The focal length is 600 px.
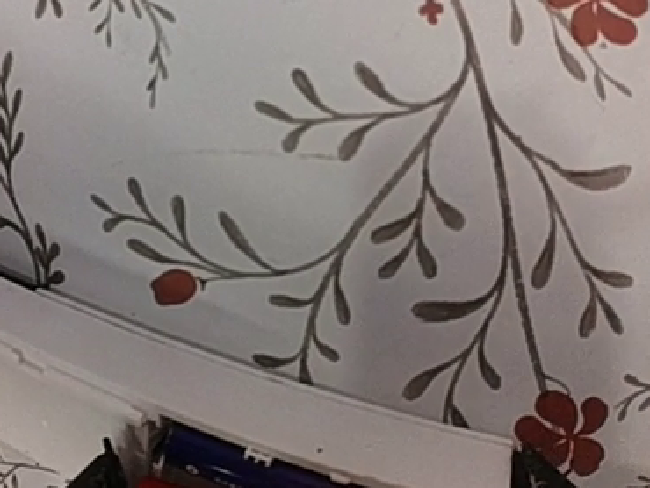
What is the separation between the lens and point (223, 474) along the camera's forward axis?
91 mm

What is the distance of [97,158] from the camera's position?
0.113 meters

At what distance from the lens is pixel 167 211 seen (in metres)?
0.111

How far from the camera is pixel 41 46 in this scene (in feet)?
0.366

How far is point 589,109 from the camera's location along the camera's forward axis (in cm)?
8.6

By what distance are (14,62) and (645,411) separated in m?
0.144

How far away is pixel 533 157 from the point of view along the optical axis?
9.0 centimetres

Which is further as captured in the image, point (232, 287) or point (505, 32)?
point (232, 287)

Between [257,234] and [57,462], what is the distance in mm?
59

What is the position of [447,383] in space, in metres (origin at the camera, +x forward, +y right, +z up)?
(0.103, 0.021, -0.025)

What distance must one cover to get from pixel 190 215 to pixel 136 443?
4.3cm

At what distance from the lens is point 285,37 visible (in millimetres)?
97

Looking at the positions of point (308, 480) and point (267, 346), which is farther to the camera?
point (267, 346)

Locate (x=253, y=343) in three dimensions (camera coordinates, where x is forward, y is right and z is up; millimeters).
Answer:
(112, -13, -19)

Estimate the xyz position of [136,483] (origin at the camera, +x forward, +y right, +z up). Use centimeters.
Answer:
(9.7, -3.3, -4.3)

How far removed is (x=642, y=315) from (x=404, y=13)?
0.209 ft

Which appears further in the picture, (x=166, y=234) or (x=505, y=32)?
(x=166, y=234)

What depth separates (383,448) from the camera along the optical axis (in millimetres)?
92

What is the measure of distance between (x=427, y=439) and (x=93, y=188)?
7.9 centimetres

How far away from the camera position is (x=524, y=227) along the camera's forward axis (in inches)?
3.66

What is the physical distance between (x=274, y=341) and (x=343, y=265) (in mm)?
20
